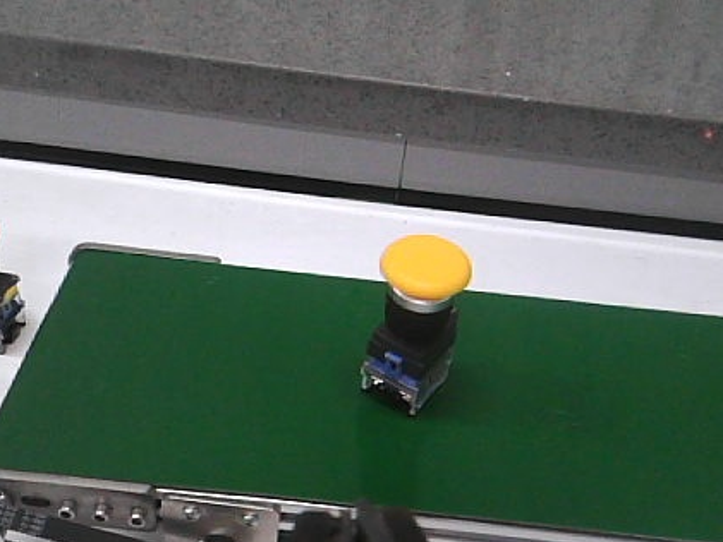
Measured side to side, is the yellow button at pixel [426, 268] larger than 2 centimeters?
yes
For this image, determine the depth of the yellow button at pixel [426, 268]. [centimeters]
33.5
